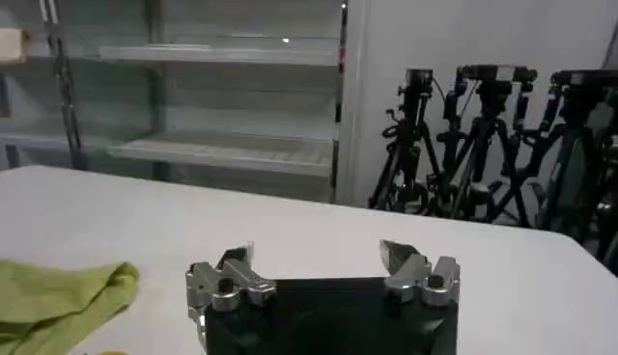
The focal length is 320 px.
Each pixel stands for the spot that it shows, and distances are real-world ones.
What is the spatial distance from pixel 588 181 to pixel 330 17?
111.4cm

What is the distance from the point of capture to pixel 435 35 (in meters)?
1.375

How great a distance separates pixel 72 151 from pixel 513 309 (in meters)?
1.399

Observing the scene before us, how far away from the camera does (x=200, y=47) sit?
1118 millimetres

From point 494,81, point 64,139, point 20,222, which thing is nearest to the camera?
point 20,222

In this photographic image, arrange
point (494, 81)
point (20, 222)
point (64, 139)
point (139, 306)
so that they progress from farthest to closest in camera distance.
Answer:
point (64, 139), point (494, 81), point (20, 222), point (139, 306)

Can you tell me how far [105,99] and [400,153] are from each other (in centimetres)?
130.1

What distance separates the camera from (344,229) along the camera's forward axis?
1.753 ft

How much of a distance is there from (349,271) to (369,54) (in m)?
1.226

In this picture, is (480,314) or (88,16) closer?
(480,314)

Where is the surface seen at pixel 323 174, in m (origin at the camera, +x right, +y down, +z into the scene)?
(0.035, -0.033, 1.100)

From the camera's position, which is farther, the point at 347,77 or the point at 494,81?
the point at 347,77

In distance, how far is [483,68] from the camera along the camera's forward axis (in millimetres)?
1045

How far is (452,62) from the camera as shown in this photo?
4.576ft

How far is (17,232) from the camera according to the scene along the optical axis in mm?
492

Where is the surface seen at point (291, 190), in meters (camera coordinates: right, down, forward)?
(-0.103, 0.032, 1.528)

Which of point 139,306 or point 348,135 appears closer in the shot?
point 139,306

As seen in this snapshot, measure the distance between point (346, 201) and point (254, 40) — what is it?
0.835 metres

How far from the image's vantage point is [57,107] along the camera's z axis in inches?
65.99

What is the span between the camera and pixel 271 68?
1.410 metres

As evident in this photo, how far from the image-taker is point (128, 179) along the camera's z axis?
2.338 ft

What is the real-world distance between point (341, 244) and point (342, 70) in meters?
0.576

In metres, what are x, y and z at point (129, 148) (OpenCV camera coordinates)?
(-0.721, -0.141, 1.252)
